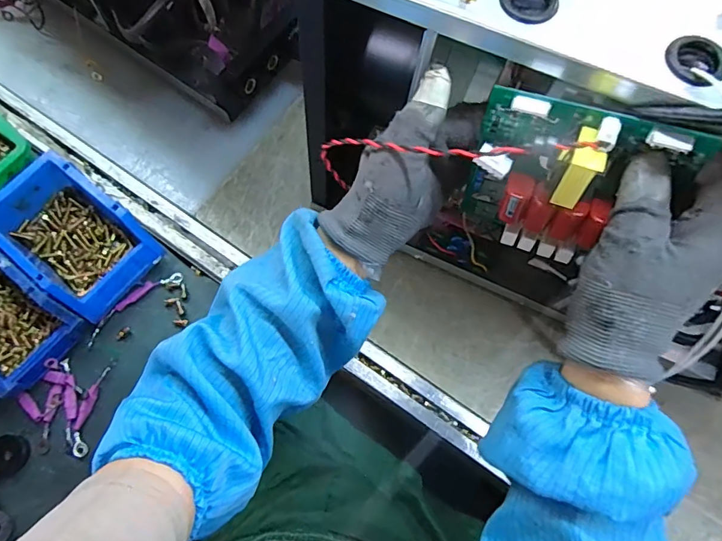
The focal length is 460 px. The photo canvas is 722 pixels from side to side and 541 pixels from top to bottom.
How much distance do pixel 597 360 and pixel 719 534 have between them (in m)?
0.373

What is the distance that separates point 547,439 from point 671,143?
176 mm

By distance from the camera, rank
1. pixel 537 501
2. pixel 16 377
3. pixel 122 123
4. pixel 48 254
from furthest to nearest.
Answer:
pixel 122 123
pixel 48 254
pixel 16 377
pixel 537 501

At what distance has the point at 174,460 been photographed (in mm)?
283

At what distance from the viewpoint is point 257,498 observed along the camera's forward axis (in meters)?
0.515

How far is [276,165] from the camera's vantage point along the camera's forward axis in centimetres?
58.6

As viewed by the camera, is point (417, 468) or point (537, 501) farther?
point (417, 468)

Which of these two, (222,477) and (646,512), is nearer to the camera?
(646,512)

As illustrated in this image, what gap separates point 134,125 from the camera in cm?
59.6

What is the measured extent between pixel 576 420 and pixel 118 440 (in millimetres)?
287

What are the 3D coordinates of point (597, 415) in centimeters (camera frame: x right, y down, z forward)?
(13.5, 8.4, 27.9)

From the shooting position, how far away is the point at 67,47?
618 millimetres

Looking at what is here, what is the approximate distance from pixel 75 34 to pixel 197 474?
62.5 cm

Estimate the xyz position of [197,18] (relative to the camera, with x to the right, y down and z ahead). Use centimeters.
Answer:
(-20.7, -31.6, 57.4)

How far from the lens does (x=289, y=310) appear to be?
1.031 feet

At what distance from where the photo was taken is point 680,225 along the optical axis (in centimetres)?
26.4

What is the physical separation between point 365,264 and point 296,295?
56mm

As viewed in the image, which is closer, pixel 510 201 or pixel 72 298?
pixel 510 201

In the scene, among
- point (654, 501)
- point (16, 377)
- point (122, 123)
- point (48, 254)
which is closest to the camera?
point (654, 501)

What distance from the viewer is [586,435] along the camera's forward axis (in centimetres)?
27.8

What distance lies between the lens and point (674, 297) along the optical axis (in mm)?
258

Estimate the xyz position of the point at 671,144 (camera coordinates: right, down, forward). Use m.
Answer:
(0.158, -0.065, 0.254)

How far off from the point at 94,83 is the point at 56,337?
369 mm
